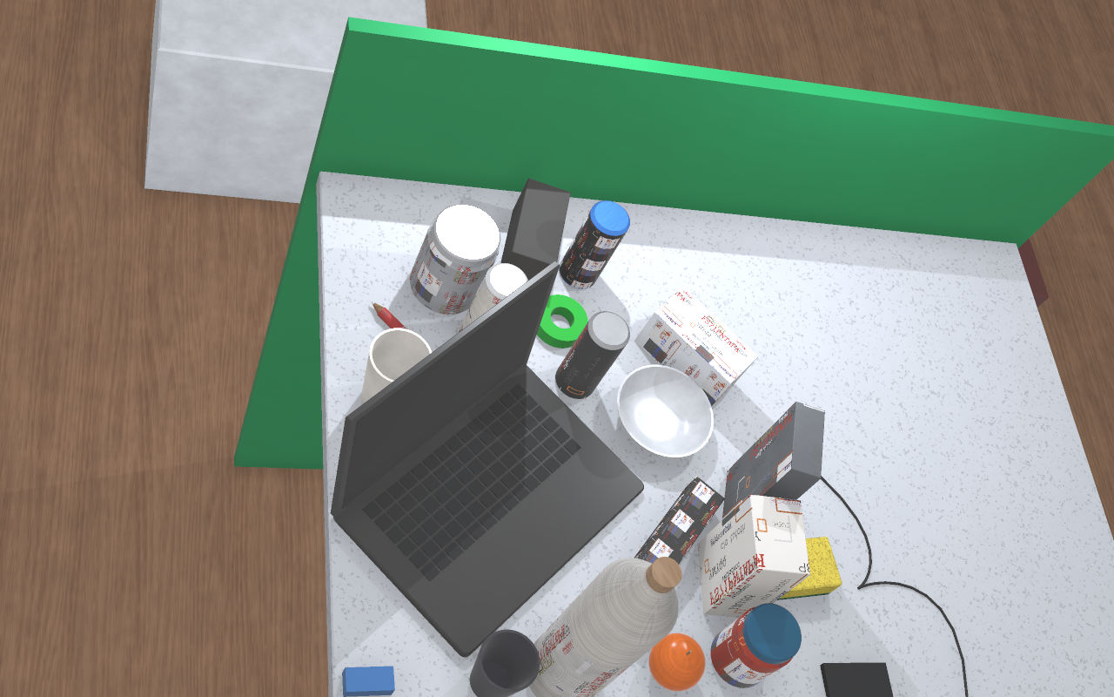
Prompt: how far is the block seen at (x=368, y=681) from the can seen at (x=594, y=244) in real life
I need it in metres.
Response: 0.61

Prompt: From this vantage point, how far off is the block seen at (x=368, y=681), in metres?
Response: 1.39

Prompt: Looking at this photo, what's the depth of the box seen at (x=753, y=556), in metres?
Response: 1.47

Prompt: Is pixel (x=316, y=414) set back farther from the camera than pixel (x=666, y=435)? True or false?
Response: true

